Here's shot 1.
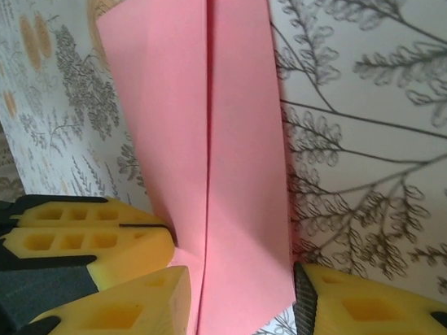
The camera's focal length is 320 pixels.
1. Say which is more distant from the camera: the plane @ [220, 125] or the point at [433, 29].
Of the pair the plane @ [220, 125] and the point at [433, 29], the one farther out is the plane @ [220, 125].
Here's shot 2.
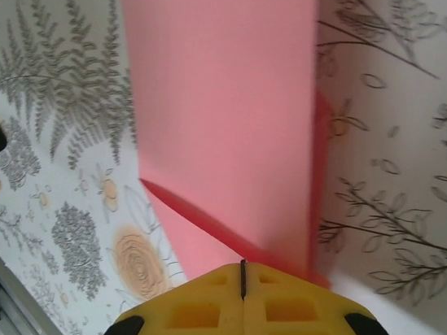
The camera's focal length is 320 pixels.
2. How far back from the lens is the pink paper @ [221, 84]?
From where the picture was taken, the pink paper @ [221, 84] is about 11.0 cm away.
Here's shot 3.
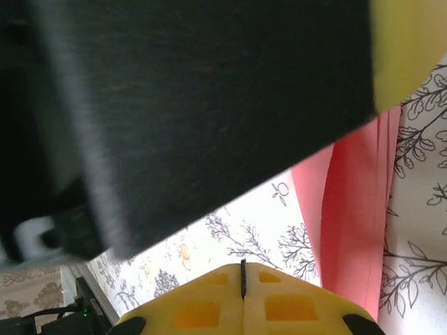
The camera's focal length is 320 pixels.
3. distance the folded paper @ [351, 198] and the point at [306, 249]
The straight-line distance between the folded paper @ [351, 198] and the point at [306, 249] is 3.3 cm.
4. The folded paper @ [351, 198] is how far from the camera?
Measured from the camera, the folded paper @ [351, 198] is 10.3 cm away.
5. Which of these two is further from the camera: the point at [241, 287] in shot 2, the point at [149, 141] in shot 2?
Between the point at [149, 141] in shot 2 and the point at [241, 287] in shot 2, the one that lies farther from the camera is the point at [149, 141] in shot 2.
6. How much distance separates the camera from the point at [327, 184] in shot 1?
In camera coordinates, the point at [327, 184] in shot 1 has a depth of 7.7 cm.
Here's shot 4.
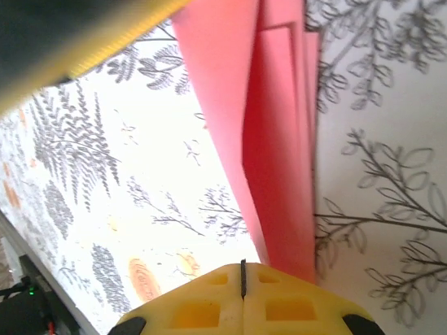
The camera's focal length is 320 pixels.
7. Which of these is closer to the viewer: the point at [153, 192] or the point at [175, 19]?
Comparing how far the point at [153, 192] and the point at [175, 19] are from the camera, the nearer is the point at [175, 19].
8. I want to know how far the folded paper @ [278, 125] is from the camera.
The estimated depth of the folded paper @ [278, 125] from the camera is 8.2 cm.
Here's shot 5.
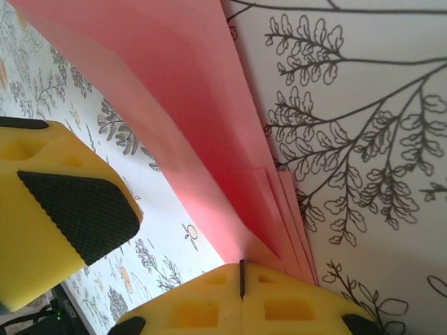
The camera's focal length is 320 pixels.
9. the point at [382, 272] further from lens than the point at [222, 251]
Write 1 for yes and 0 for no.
0
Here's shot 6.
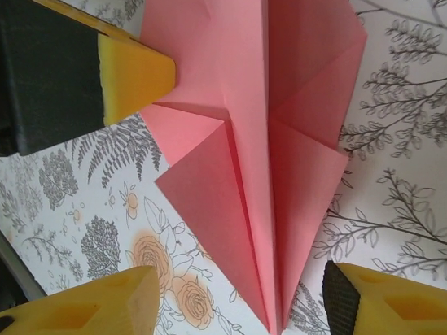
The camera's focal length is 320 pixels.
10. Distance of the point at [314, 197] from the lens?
The distance between the camera and the point at [314, 197] comes out to 12.5 cm.
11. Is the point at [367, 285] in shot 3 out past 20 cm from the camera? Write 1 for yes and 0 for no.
0
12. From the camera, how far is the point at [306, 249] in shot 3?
In camera coordinates, the point at [306, 249] in shot 3 has a depth of 12.6 cm.
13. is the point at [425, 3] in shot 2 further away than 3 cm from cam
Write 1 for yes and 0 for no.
1
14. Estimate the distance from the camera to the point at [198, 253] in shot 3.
In camera coordinates, the point at [198, 253] in shot 3 has a depth of 19.7 cm.
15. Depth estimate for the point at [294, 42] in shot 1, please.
Seen from the camera, the point at [294, 42] in shot 1 lies at a depth of 7.1 cm.
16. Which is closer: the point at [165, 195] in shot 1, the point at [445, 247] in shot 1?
Comparing the point at [165, 195] in shot 1 with the point at [445, 247] in shot 1, the nearer to the camera is the point at [445, 247] in shot 1.
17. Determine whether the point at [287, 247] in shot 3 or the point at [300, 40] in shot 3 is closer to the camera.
Of the point at [300, 40] in shot 3 and the point at [287, 247] in shot 3, the one nearer the lens is the point at [300, 40] in shot 3.
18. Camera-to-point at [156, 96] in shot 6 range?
The point at [156, 96] in shot 6 appears at a camera distance of 14.2 cm.
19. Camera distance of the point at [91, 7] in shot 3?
Relative to the camera, the point at [91, 7] in shot 3 sits at a depth of 3.0 cm.
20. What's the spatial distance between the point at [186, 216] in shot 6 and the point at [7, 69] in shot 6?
The vector from the point at [186, 216] in shot 6 to the point at [7, 69] in shot 6 has a length of 8.1 cm.
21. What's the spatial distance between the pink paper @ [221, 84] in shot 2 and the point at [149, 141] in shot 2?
Measured point to point, the pink paper @ [221, 84] in shot 2 and the point at [149, 141] in shot 2 are 4.8 cm apart.
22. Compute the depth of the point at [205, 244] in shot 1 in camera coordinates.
From where the picture was taken, the point at [205, 244] in shot 1 is about 12.7 cm away.
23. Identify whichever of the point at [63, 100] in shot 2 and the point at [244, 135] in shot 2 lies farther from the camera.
Depth comparison of the point at [63, 100] in shot 2 and the point at [244, 135] in shot 2: the farther is the point at [63, 100] in shot 2.
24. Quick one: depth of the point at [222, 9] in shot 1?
The point at [222, 9] in shot 1 appears at a camera distance of 8.4 cm.
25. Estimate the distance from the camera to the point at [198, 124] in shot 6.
The range from the camera to the point at [198, 124] in shot 6 is 15.2 cm.
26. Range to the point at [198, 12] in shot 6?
The z-distance from the camera to the point at [198, 12] in shot 6 is 13.2 cm.
